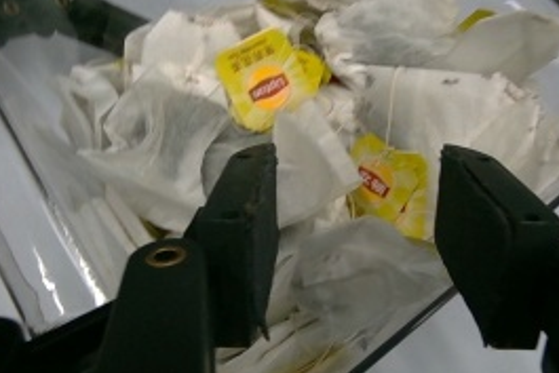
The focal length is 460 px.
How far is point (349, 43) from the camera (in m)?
0.169
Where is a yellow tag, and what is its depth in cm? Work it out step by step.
Pixel: (266, 83)
Endpoints: (230, 101), (297, 53)
Size in the image = √((297 - 230)² + (101 - 53)²) = 82 px
True size ≈ 2.9 cm
Depth = focal length · true size / size in the image = 460 · 2.9 / 82 = 16.3 cm
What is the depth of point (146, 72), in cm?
14.8
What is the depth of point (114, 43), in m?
0.197
